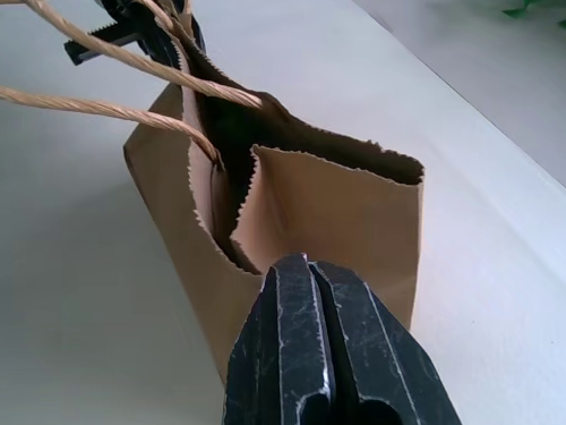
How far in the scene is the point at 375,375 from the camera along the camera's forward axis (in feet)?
0.200

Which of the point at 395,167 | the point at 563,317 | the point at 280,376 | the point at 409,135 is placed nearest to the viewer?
the point at 280,376

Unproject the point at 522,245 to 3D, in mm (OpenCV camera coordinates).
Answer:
(129, 18, 242)

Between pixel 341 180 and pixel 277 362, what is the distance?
78 millimetres

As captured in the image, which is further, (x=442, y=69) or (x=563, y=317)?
(x=442, y=69)

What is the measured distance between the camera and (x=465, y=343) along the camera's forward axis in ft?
0.679

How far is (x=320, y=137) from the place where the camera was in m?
0.129

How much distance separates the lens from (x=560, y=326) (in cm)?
20.9

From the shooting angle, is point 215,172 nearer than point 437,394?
No

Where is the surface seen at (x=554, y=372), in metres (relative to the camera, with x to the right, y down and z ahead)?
(0.120, 0.071, 0.197)

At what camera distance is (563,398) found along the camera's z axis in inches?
7.45

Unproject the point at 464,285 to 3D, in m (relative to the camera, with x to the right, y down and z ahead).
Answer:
(0.092, 0.037, 0.227)

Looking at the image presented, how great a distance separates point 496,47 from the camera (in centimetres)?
33.9

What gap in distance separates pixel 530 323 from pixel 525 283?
0.022 m

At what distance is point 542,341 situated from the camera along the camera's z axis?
8.10 inches

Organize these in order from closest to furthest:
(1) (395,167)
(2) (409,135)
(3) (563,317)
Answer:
(1) (395,167) < (3) (563,317) < (2) (409,135)

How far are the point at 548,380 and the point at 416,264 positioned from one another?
0.102 m

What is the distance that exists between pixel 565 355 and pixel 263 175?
0.164 m

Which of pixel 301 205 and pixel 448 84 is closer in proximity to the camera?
pixel 301 205

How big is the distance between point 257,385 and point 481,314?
7.38 inches

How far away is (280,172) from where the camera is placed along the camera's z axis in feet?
0.459

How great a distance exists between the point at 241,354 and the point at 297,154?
0.076 meters

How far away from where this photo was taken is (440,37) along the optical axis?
0.355 meters
